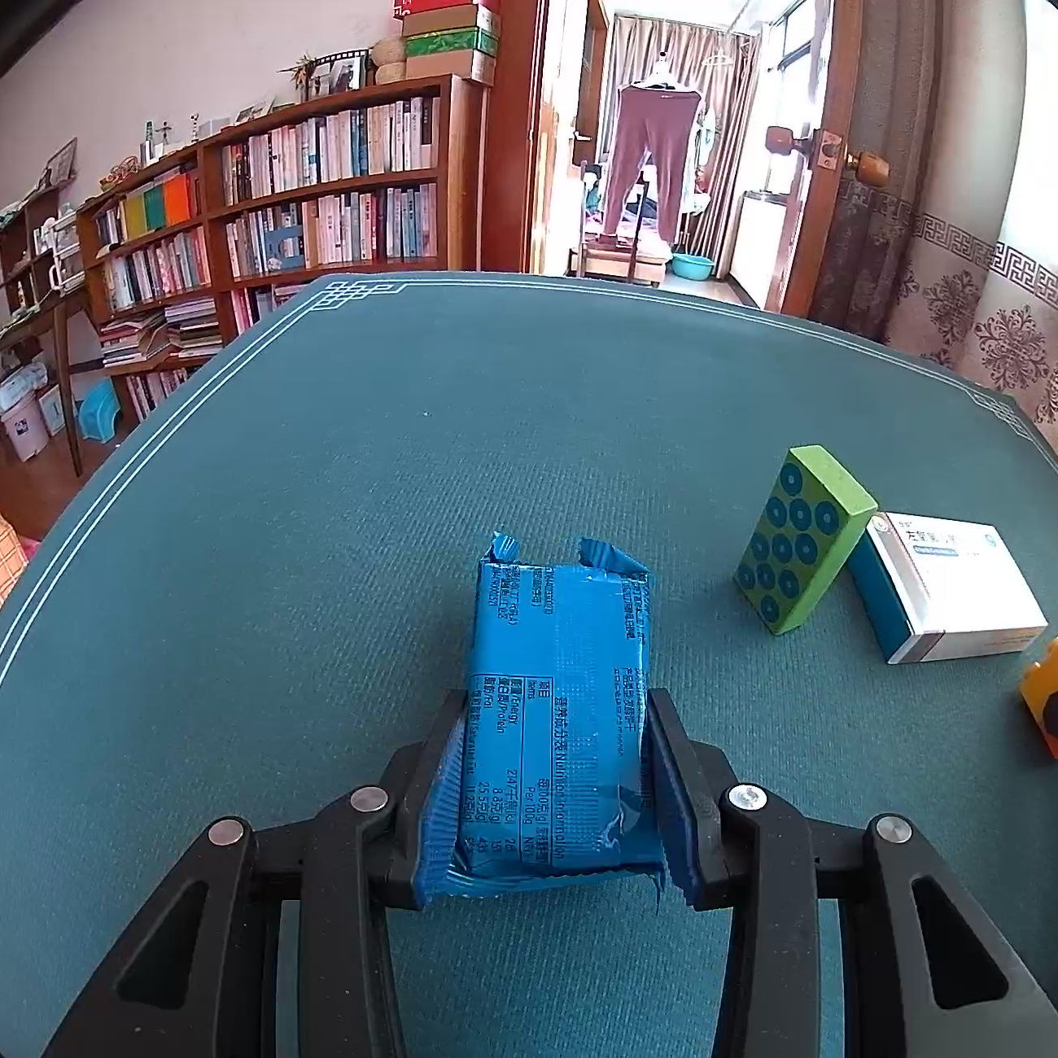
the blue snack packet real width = 3.8 centimetres.
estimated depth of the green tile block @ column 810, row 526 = 13.3 centimetres.
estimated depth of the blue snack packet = 9.5 centimetres.
